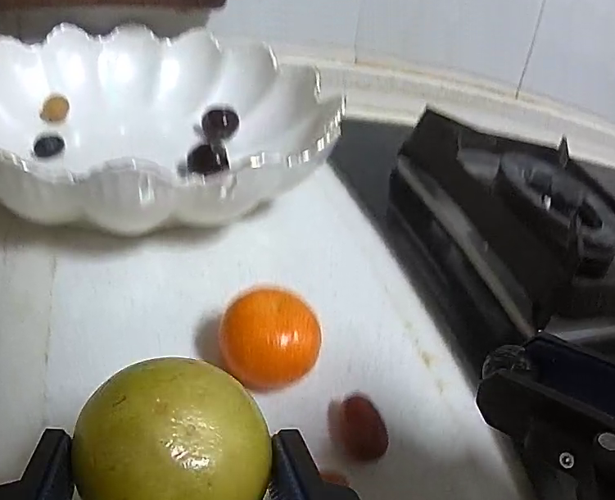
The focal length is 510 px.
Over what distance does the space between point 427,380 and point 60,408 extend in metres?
0.178

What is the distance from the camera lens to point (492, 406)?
0.146 meters

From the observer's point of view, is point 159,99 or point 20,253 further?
point 159,99

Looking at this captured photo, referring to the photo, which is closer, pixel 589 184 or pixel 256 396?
pixel 256 396

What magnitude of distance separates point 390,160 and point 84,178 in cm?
29.6

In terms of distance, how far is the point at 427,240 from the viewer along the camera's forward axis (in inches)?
13.78

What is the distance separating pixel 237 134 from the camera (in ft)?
1.285

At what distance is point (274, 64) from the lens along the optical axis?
1.327ft

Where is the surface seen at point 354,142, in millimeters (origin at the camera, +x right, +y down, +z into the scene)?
(45, -98, 454)

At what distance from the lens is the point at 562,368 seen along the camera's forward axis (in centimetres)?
15.3

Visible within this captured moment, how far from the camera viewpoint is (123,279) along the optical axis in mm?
253

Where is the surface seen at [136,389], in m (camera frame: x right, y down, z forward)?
(-0.035, 0.029, 0.097)

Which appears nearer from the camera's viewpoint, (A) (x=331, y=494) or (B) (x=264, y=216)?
(A) (x=331, y=494)

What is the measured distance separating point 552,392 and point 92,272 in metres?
0.225

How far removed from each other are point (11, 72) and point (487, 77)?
0.541 meters

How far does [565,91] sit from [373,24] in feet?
1.114

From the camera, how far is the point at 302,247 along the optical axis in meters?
0.312

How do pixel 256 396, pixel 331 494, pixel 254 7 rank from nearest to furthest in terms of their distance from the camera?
pixel 331 494, pixel 256 396, pixel 254 7

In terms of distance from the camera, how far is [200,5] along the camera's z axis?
40.5cm

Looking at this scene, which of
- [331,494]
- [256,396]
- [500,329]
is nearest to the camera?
[331,494]

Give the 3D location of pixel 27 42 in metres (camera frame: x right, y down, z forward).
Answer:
(-0.248, -0.207, 0.395)

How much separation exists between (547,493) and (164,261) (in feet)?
0.776

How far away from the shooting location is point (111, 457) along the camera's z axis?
3.47 inches
